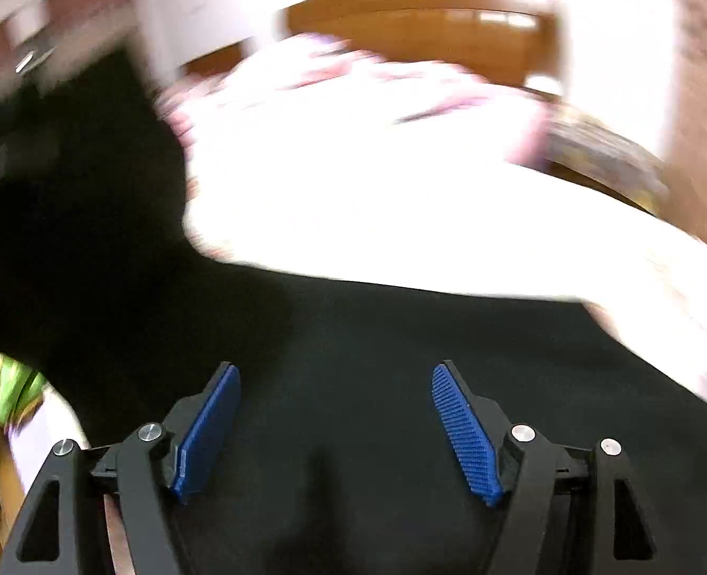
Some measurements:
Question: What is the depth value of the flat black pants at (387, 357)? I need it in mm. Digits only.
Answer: 199

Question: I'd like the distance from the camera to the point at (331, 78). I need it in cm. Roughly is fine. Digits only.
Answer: 120

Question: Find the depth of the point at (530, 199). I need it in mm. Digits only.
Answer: 325

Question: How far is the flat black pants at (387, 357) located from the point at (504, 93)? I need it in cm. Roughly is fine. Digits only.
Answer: 134

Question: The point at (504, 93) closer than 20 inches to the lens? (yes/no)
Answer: No.

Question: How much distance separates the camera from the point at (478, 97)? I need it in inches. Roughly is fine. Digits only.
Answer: 40

